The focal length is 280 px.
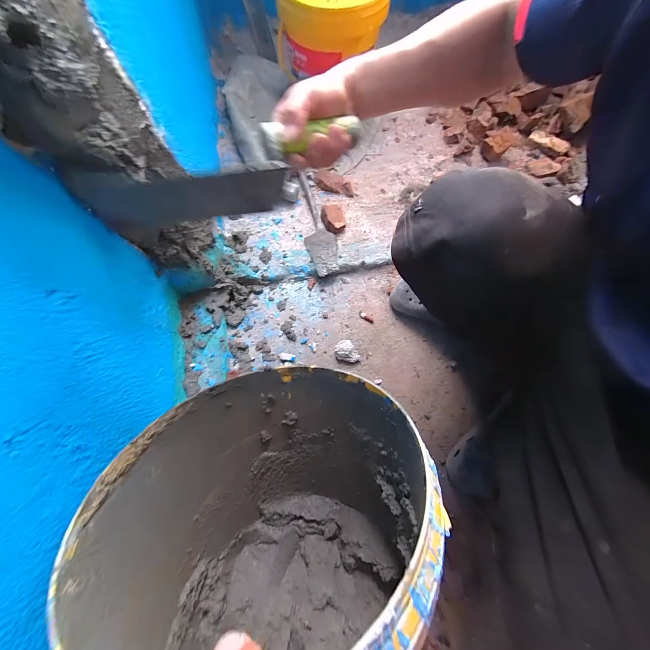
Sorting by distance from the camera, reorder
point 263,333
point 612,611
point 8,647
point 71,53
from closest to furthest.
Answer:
point 612,611, point 8,647, point 71,53, point 263,333

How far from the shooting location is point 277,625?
0.380 meters

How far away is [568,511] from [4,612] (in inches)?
17.83

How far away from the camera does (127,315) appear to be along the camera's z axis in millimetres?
425

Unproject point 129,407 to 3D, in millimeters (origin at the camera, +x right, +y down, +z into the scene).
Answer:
(-277, 116, 399)

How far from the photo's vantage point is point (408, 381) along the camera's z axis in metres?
0.617

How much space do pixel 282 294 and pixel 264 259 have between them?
0.315ft

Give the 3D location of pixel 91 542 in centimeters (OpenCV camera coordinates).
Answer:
(-20.4, 18.9, 24.6)

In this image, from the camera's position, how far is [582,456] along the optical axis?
25.5 cm

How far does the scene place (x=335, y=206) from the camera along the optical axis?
71.2cm

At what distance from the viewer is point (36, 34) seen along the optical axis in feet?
0.770

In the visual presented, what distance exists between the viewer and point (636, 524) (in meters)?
0.219

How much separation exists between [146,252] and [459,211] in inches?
18.86

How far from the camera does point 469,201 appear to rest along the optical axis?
0.224m

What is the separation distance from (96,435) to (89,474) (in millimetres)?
41

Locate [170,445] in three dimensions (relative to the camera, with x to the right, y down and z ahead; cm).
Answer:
(-19.1, 14.8, 34.9)

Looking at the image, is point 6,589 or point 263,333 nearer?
point 6,589

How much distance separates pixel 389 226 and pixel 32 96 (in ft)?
2.066

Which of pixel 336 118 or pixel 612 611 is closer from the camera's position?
pixel 612 611

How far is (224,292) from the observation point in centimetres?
63.0

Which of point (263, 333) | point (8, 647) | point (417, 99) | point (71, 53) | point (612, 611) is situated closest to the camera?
point (612, 611)

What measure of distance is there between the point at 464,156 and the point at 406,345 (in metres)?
0.555

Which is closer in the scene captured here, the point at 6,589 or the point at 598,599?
the point at 598,599
